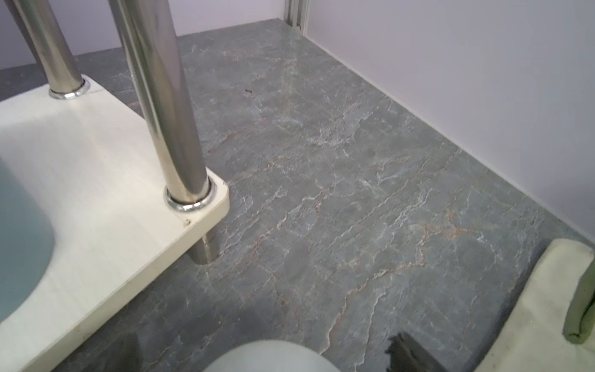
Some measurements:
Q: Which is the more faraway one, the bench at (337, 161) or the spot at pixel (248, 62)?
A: the spot at pixel (248, 62)
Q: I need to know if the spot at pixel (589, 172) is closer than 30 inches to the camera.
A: yep
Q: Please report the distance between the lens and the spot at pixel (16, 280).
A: 4.4 inches
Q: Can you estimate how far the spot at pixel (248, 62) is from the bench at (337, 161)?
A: 8.7 inches
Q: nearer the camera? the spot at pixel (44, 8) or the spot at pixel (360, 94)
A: the spot at pixel (44, 8)
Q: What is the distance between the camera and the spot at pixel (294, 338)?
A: 7.5 inches
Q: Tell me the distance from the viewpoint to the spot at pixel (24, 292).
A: 4.6 inches
